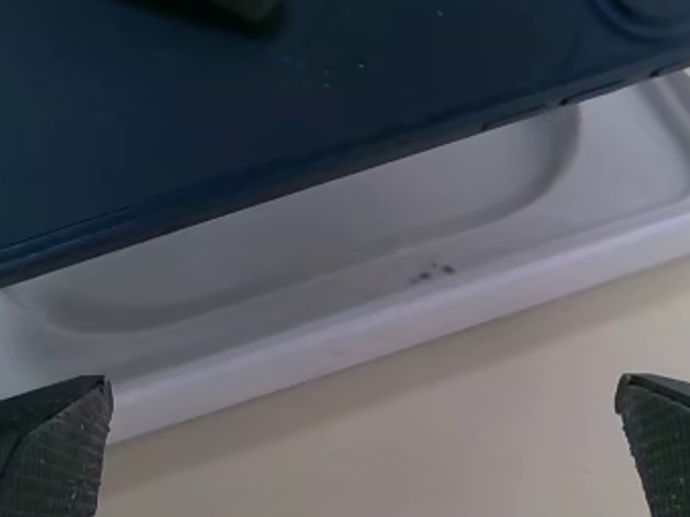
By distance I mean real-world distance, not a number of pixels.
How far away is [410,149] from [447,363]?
5.2cm

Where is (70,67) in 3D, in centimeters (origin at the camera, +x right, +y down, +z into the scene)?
(-4.1, -2.8, 11.9)

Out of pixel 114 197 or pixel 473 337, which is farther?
pixel 473 337

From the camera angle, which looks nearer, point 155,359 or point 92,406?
point 92,406

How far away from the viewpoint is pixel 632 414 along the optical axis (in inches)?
4.02

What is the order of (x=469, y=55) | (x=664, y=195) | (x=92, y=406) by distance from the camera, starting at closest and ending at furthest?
(x=92, y=406), (x=469, y=55), (x=664, y=195)

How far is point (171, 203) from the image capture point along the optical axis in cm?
11.6

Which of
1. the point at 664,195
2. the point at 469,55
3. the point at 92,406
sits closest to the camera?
the point at 92,406

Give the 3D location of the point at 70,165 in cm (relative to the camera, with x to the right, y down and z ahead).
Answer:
(-4.0, -1.3, 11.6)

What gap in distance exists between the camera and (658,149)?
0.633 ft

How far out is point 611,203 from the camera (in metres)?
0.18

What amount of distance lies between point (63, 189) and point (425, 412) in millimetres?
78

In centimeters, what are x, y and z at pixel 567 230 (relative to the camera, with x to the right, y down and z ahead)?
(4.8, -0.6, 17.8)

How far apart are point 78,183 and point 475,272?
7.9 centimetres

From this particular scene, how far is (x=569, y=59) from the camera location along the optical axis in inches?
5.06

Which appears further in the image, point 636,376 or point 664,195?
point 664,195

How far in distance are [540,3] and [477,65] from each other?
15 millimetres

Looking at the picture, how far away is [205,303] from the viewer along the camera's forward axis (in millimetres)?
160

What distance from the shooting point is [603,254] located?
165 millimetres

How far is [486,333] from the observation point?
164 millimetres

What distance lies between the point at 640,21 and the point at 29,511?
113 millimetres

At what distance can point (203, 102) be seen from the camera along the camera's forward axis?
120mm
